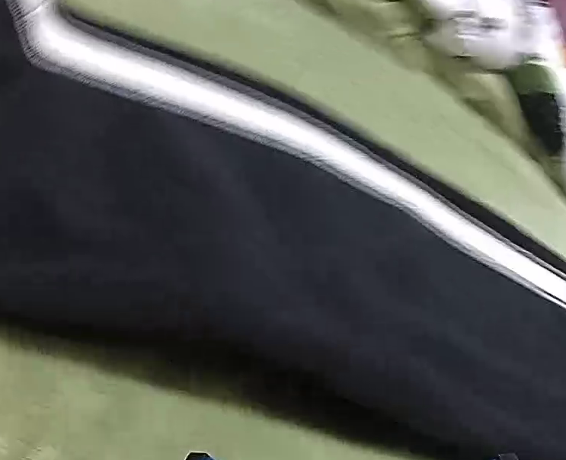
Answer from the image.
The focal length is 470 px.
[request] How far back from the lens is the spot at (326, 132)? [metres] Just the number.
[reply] 0.298
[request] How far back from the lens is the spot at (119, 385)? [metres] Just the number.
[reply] 0.126
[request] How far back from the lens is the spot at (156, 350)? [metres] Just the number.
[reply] 0.141
